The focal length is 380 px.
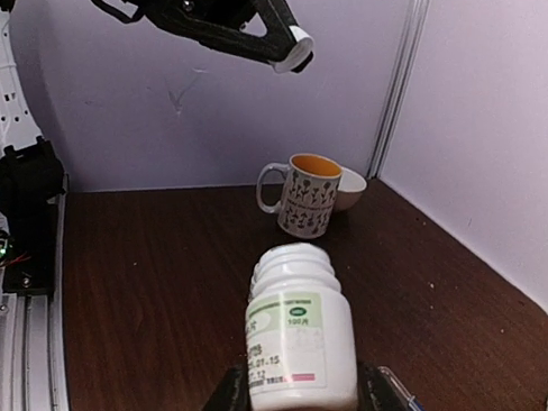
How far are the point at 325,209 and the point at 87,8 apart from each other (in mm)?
518

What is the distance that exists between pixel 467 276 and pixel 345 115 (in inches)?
17.96

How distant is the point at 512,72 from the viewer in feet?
1.960

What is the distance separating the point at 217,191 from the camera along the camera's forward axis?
718 mm

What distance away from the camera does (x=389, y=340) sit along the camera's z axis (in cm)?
45.5

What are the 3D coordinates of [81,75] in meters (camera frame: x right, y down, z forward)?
(-0.335, -0.216, 0.573)

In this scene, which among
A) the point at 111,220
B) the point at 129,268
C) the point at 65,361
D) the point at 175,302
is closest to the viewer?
the point at 65,361

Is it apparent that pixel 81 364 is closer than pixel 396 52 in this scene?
Yes

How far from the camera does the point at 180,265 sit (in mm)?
518

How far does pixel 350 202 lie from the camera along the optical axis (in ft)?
2.304

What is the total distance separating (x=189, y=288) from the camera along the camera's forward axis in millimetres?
483

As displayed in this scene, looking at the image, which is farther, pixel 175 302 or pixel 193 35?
pixel 175 302

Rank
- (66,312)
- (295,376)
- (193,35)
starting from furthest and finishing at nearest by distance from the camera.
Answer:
1. (66,312)
2. (193,35)
3. (295,376)

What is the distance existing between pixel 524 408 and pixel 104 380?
0.489 metres

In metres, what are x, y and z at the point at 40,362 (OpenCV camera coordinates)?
(-0.244, 0.167, 0.327)

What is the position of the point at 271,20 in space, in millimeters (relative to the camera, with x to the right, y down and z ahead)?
(-2, -96, 183)

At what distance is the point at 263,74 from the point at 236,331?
498 mm

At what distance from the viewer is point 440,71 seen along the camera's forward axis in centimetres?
75.6

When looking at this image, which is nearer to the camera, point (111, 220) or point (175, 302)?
point (175, 302)

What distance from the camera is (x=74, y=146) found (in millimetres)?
629

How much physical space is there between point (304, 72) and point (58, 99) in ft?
1.593

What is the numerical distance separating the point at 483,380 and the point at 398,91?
687 mm

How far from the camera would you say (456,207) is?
74.7cm
